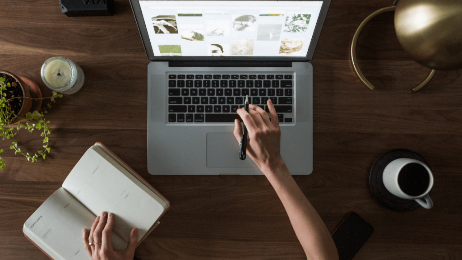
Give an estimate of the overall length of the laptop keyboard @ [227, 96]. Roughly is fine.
280 mm
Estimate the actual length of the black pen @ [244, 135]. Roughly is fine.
131 mm
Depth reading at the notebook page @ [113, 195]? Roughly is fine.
625 mm
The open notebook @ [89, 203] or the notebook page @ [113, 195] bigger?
the open notebook
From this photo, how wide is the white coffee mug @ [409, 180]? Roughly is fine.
85 mm
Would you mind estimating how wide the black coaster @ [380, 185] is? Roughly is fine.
139 mm
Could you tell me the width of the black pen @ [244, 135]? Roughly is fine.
11 mm
